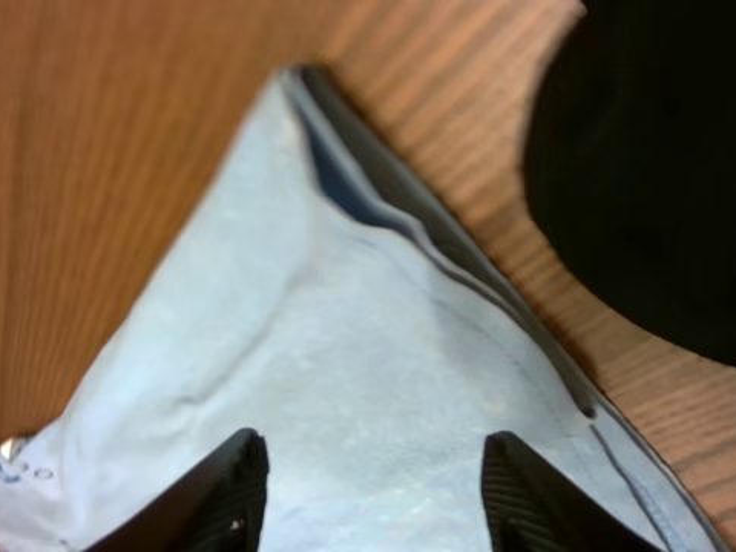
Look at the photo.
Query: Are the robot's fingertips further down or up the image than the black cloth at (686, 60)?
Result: down
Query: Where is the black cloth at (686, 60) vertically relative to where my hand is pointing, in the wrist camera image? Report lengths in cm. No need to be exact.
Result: up: 7 cm
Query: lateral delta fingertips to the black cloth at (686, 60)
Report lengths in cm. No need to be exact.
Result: right: 6 cm
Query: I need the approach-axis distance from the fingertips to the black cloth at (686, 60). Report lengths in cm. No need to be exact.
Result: 4 cm
